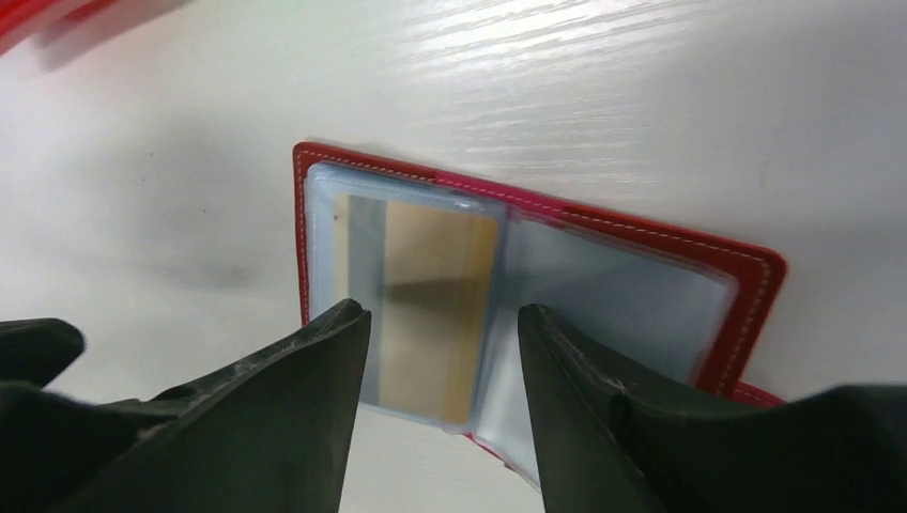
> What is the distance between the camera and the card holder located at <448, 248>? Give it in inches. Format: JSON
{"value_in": 6.0}
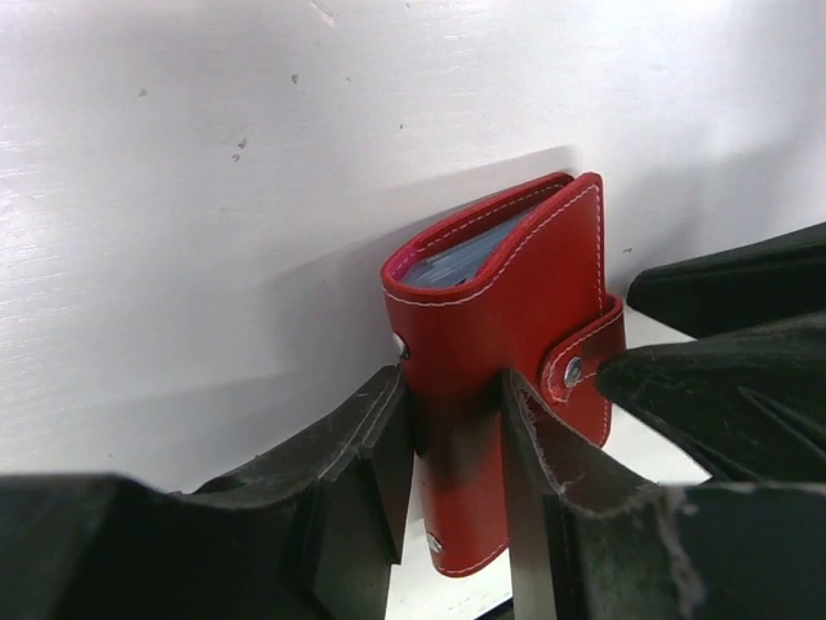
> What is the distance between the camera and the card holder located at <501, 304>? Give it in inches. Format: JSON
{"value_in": 4.9}
